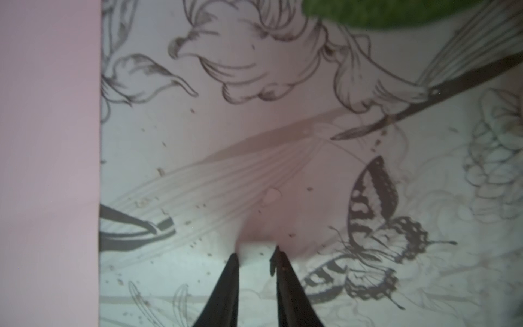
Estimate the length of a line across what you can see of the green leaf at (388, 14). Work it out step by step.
True size ≈ 5.4 cm
Edges: (305, 14), (451, 14)
Size in pixels = 451 − 305 = 146 px
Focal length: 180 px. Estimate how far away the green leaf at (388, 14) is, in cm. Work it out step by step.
Distance = focal length × true size / size in pixels = 180 × 5.4 / 146 = 6.7 cm
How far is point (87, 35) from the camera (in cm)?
7.1
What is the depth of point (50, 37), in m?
0.071
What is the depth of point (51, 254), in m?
0.099
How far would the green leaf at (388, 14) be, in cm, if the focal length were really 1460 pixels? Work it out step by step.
Distance = focal length × true size / size in pixels = 1460 × 5.4 / 146 = 54.0 cm
